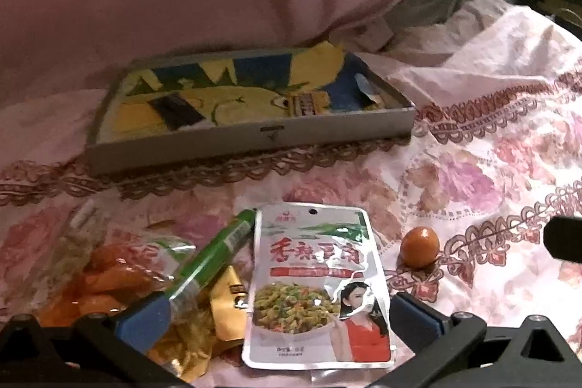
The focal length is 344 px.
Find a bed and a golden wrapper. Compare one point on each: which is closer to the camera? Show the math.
Bed: pixel (507, 168), depth: about 33.9 cm
Golden wrapper: pixel (224, 302), depth: about 22.8 cm
Depths: 22.8 < 33.9
Closer: golden wrapper
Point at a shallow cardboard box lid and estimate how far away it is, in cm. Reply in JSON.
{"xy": [257, 134], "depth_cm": 32.2}
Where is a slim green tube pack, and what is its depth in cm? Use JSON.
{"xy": [211, 257], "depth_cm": 23.7}
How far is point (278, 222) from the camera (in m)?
0.29
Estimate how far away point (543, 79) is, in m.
0.44
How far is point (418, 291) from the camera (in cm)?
24.1
